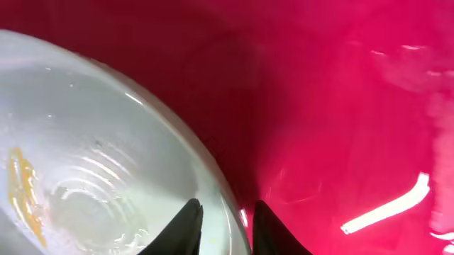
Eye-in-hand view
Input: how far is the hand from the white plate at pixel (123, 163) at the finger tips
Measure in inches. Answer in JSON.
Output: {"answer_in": 2.6}
